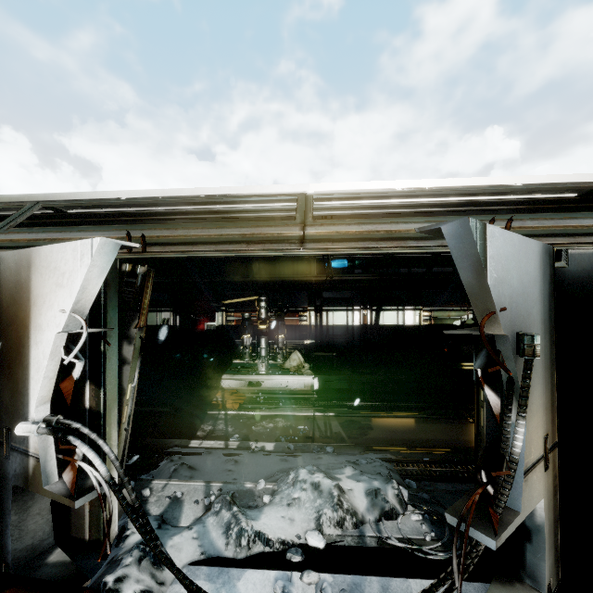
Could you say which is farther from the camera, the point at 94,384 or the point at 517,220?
the point at 517,220

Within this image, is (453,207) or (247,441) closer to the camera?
(453,207)

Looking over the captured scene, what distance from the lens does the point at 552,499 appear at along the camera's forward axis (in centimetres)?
230

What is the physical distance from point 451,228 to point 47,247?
2800 mm

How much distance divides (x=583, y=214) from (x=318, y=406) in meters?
6.30

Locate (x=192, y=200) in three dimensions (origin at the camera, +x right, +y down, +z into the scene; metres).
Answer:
(-1.33, -1.22, 3.78)

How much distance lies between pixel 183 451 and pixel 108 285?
390 centimetres

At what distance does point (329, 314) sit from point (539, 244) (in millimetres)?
8733

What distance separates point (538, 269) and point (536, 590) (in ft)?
7.83

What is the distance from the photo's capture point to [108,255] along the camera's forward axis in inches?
82.1

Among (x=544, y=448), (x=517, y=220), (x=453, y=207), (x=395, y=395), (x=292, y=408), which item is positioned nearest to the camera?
(x=544, y=448)

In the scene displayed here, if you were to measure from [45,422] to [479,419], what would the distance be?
12.2 feet

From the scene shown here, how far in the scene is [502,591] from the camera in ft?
7.23

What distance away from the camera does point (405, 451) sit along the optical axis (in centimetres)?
525

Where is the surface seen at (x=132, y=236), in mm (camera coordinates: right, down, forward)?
(-1776, -645, 3201)

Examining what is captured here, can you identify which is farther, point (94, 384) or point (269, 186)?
point (269, 186)

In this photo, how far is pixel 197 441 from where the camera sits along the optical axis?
569 centimetres

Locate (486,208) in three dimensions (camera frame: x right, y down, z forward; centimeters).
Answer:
(277, -129, 431)

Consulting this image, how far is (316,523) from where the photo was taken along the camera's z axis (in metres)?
2.95

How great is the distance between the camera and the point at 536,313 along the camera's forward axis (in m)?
2.17

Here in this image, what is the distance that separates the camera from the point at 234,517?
2.87 m

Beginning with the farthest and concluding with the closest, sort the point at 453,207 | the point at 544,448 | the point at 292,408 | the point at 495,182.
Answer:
1. the point at 292,408
2. the point at 495,182
3. the point at 453,207
4. the point at 544,448

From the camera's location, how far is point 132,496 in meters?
2.25
